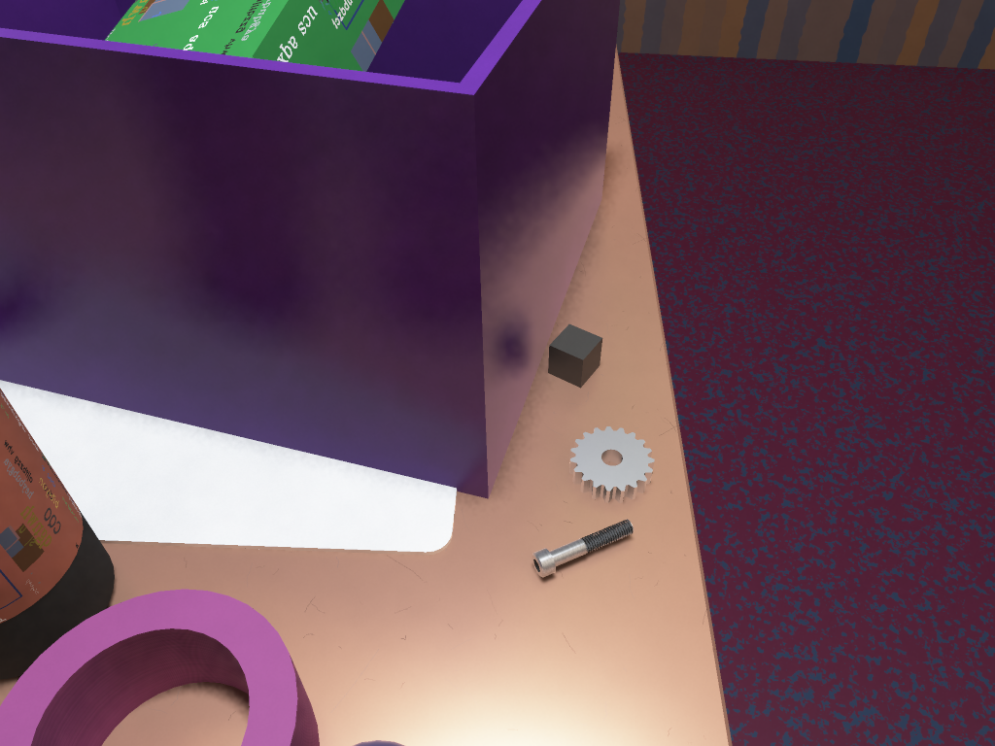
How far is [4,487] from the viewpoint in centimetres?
29.4

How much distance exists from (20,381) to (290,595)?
0.233 metres

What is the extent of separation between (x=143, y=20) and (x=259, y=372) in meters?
0.233

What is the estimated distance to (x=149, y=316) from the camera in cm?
39.0

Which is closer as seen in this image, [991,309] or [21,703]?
[21,703]

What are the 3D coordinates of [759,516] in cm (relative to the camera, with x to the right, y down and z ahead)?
(43.4, 23.7, 130.2)

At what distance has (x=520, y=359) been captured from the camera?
0.422 m

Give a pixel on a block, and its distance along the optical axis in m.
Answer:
(574, 356), 0.455 m

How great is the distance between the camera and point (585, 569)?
0.381 metres

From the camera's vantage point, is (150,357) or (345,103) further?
(150,357)

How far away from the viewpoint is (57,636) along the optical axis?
34.2 cm

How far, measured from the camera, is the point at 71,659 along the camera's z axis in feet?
0.990

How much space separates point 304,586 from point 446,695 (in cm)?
8.8

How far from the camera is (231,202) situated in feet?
1.054

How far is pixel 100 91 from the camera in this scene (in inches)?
11.89

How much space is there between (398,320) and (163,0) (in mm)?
281

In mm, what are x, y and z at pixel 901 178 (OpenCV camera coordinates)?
(1051, -507, 2048)

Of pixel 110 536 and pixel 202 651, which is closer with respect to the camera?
pixel 202 651
